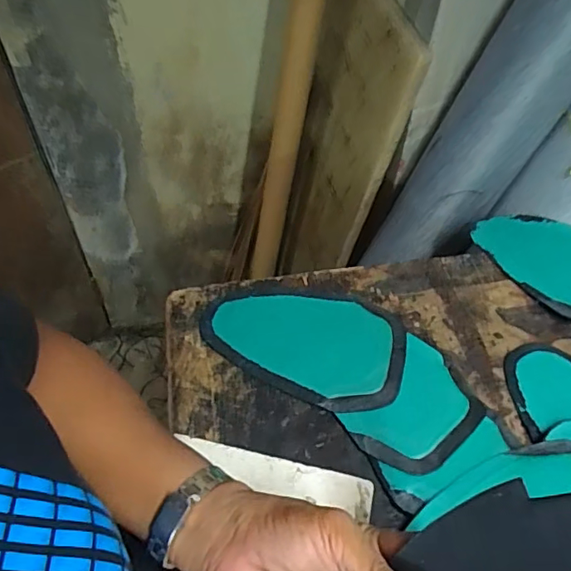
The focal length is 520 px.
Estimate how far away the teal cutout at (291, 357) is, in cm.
44.4
